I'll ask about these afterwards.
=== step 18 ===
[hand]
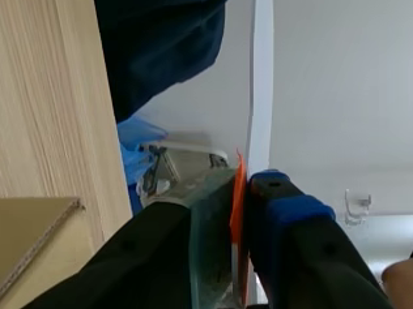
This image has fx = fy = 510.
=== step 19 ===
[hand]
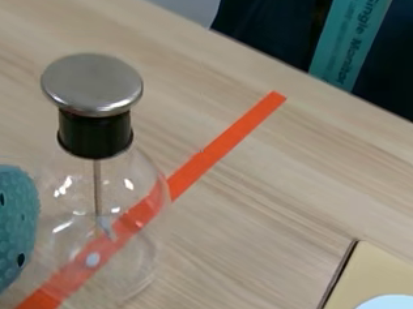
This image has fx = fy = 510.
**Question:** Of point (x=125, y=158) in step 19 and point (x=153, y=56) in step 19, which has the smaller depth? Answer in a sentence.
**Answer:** Of point (x=125, y=158) in step 19 and point (x=153, y=56) in step 19, the lower depth value goes to point (x=125, y=158) in step 19.

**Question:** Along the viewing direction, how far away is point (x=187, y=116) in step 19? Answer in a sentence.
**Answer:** In camera coordinates, point (x=187, y=116) in step 19 has a depth of 0.52 m.

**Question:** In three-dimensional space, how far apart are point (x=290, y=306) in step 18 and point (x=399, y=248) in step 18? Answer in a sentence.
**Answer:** The real-world distance between point (x=290, y=306) in step 18 and point (x=399, y=248) in step 18 is approximately 2.85 m.

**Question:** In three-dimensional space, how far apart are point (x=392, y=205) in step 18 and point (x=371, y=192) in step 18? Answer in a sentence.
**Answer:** The vector from point (x=392, y=205) in step 18 to point (x=371, y=192) in step 18 has a length of 0.12 m.

